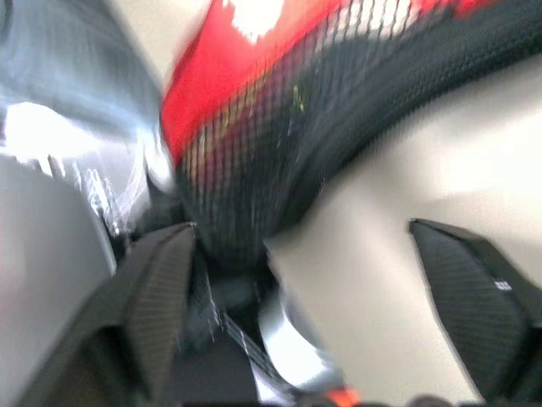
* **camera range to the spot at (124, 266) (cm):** 7.3
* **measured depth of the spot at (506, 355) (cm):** 6.5
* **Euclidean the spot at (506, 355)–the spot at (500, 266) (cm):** 1.8
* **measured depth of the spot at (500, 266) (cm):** 7.1
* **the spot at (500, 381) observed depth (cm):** 6.7
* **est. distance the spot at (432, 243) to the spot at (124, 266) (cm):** 8.2
